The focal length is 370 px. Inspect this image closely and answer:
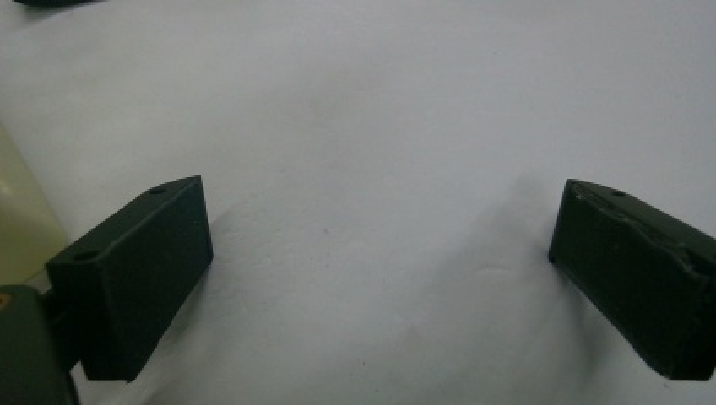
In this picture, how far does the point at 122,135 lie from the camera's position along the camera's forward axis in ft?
0.360

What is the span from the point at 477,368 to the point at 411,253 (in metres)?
0.031

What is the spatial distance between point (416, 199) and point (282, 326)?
49 millimetres

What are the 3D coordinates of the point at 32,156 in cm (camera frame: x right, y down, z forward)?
(-9.5, -1.3, 10.6)

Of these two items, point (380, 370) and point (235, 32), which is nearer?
point (380, 370)

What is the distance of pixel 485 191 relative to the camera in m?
0.105

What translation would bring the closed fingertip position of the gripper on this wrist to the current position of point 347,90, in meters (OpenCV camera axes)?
(-0.014, -0.043, 0.007)

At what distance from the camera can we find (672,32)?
0.434 ft

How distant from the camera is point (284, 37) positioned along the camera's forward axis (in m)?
0.129

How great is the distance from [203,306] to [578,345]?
9.1cm

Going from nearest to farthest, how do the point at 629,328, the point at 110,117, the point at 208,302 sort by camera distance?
the point at 629,328 → the point at 208,302 → the point at 110,117

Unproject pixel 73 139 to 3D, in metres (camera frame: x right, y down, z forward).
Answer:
(-0.085, -0.019, 0.109)

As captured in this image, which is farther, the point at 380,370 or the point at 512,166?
the point at 512,166

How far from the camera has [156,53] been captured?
0.408ft

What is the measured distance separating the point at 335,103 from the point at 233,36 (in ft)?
0.154

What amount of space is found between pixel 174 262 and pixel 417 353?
5.7 centimetres

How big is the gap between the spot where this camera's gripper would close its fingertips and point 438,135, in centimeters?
3.1

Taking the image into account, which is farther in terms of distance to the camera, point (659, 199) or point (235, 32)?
point (235, 32)

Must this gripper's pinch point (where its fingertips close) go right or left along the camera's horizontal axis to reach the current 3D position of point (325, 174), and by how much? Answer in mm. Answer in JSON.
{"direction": "left", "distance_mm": 20}

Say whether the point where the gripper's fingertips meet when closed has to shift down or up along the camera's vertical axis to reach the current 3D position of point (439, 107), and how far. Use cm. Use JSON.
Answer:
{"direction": "up", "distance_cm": 3.7}

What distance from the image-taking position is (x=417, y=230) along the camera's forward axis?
3.90 inches

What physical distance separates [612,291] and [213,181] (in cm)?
9.8

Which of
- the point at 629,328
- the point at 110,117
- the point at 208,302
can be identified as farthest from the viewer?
the point at 110,117

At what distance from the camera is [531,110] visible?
0.118 m

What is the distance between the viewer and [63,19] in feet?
0.427

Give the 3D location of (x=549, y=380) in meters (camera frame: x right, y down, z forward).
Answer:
(0.045, 0.041, 0.084)

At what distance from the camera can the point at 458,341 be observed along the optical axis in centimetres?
8.7
